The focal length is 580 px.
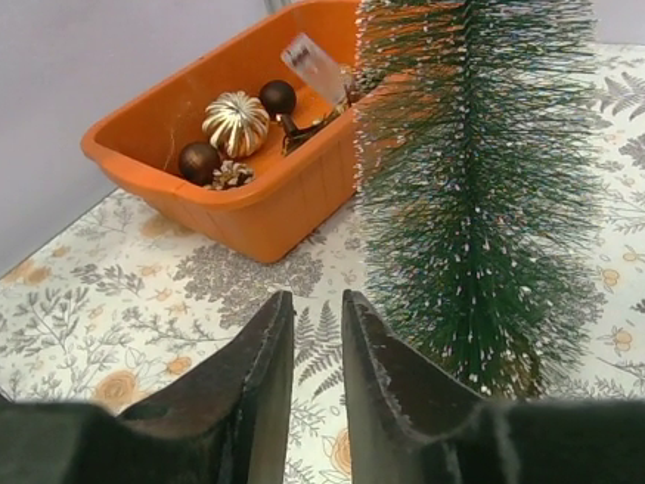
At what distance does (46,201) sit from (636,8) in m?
0.753

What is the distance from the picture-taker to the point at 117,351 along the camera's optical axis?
0.502m

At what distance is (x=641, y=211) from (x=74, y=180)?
66.2 cm

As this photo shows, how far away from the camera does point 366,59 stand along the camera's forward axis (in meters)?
0.276

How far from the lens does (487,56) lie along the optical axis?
260 mm

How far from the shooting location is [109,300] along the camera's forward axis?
559mm

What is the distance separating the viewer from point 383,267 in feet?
1.059

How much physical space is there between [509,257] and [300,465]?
195 mm

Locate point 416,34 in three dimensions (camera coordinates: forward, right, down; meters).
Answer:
(0.264, 0.043, -0.095)

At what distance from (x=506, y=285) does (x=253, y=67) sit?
20.27 inches

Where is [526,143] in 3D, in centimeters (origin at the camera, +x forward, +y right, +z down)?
(27.2, 9.6, -4.6)

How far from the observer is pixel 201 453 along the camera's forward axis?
1.69 inches

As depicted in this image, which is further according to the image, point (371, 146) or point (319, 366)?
point (319, 366)

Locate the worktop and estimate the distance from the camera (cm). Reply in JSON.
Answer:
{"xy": [138, 301], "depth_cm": 54.6}

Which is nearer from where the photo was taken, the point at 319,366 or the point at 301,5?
the point at 319,366

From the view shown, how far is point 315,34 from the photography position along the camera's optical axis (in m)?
0.761

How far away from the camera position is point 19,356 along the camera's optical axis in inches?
20.85

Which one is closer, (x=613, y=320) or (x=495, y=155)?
(x=495, y=155)
